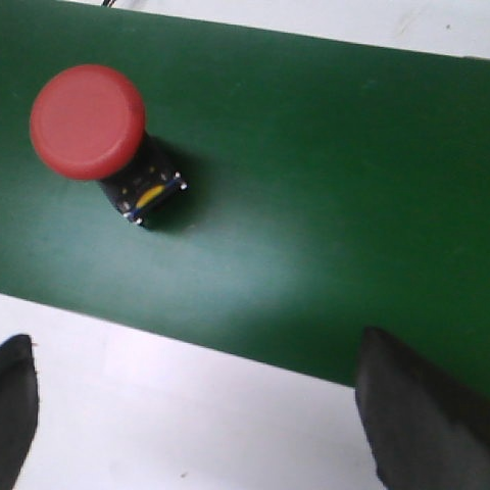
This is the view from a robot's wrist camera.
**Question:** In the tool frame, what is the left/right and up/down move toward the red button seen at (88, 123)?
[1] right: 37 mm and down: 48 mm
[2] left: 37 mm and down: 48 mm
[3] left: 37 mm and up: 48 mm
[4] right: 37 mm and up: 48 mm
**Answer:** 3

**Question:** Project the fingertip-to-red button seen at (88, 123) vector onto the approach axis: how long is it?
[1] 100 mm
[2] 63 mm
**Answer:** 2

